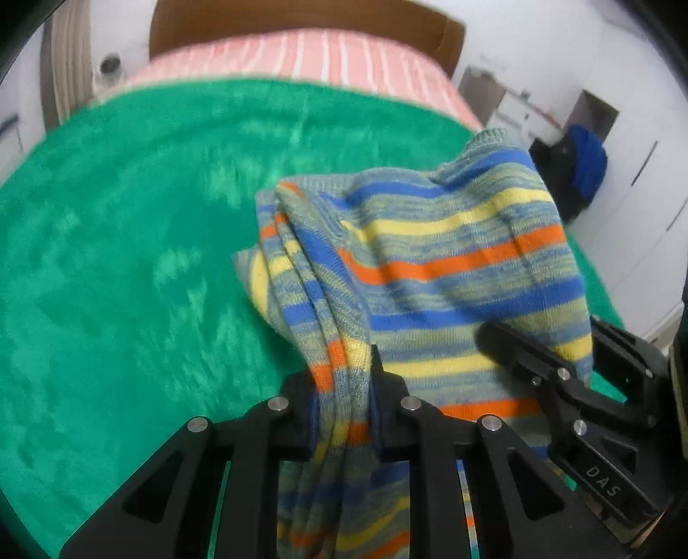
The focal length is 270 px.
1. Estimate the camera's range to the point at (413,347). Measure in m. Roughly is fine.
0.13 m.
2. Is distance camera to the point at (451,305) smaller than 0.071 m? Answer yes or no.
No.
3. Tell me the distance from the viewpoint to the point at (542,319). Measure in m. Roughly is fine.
0.11 m.
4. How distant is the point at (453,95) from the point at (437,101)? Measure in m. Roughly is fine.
0.19 m.
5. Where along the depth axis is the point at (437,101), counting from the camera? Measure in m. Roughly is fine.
0.95 m.
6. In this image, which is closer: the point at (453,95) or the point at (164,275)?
The point at (164,275).
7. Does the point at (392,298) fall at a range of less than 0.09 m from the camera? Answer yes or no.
No.
